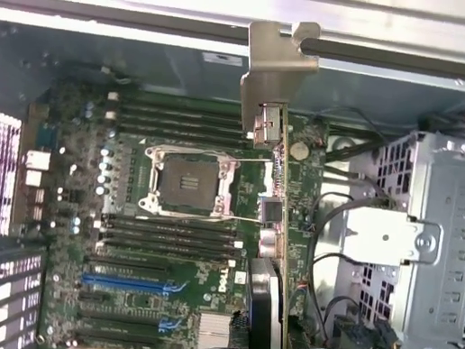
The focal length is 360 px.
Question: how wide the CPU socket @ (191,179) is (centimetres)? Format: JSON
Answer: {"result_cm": 8.6}

